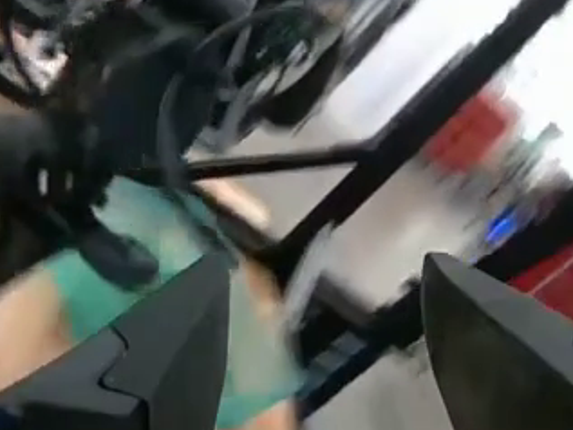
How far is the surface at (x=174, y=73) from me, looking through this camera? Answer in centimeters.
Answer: 36.2 cm
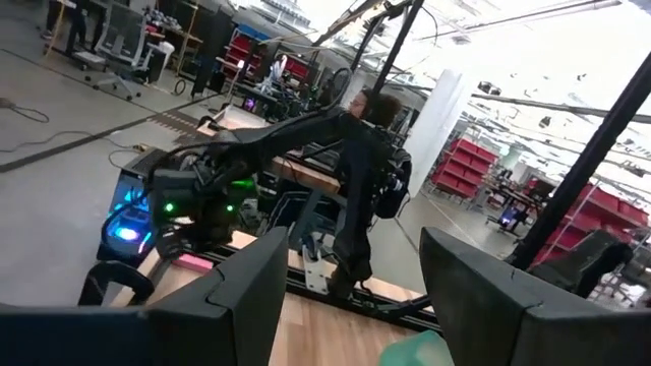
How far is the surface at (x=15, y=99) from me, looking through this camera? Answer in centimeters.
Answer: 293.3 cm
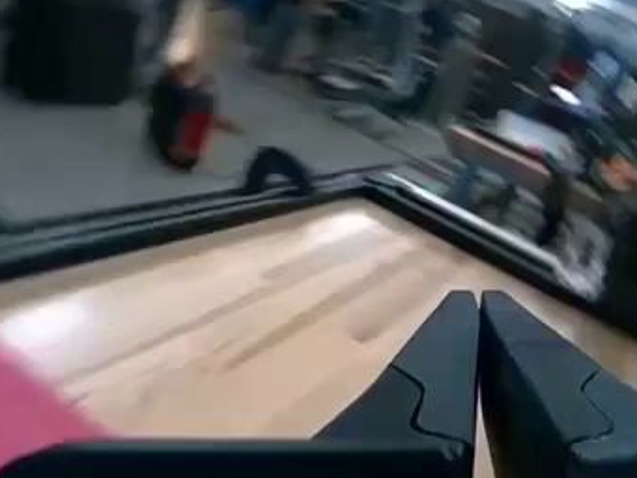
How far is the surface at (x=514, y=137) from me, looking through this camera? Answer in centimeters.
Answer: 191.1 cm
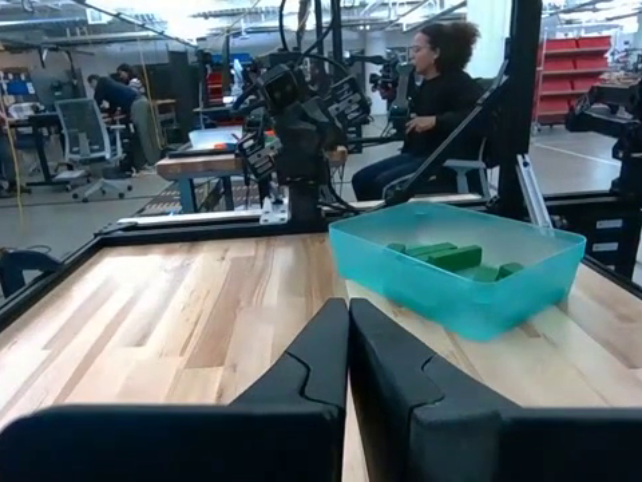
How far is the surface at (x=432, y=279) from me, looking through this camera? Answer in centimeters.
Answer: 44.5 cm
